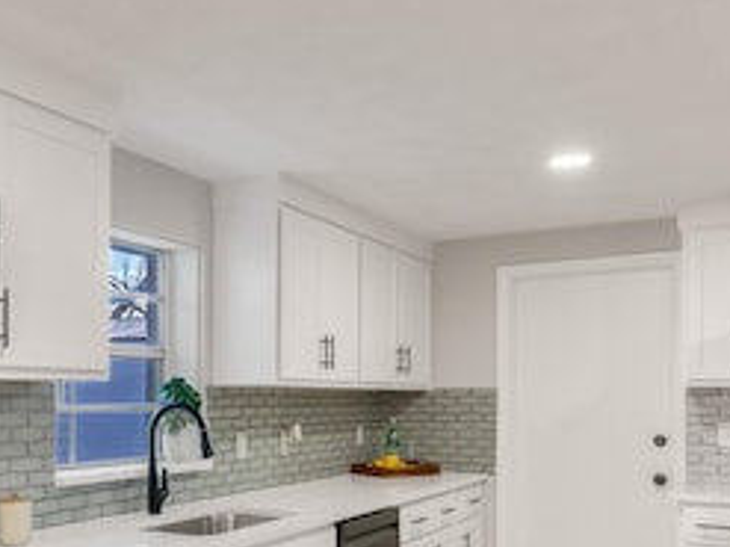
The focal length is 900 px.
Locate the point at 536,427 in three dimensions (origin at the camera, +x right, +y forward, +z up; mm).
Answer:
(957, 5426, -915)

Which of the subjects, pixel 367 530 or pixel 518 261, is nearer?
pixel 367 530

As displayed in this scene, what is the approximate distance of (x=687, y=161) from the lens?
3.98 m

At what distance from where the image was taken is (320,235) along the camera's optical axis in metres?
4.24

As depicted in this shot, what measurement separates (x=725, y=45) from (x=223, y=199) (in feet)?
6.49

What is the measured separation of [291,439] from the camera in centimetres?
450

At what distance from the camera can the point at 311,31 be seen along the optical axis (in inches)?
96.5

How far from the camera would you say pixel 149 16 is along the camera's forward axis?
2.28m

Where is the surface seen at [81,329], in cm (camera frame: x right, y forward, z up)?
(-85, 258, -16)

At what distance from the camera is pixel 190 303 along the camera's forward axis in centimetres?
381

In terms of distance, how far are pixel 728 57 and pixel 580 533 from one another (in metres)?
3.18

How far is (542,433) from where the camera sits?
5408mm

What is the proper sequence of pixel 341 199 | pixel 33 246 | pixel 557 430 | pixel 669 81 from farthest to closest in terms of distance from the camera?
pixel 557 430 → pixel 341 199 → pixel 669 81 → pixel 33 246

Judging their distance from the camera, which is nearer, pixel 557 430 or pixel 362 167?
pixel 362 167

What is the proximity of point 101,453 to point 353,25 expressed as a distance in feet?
6.02

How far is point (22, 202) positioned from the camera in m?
2.39

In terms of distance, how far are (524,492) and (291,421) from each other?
1652mm

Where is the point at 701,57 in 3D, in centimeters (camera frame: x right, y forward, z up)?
(89, 282, 57)

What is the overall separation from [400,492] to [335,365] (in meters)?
0.70

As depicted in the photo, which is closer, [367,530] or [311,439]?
[367,530]

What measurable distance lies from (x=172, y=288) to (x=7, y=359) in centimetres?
155

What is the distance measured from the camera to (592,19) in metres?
2.50

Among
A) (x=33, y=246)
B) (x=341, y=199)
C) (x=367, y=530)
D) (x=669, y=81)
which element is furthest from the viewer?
(x=341, y=199)
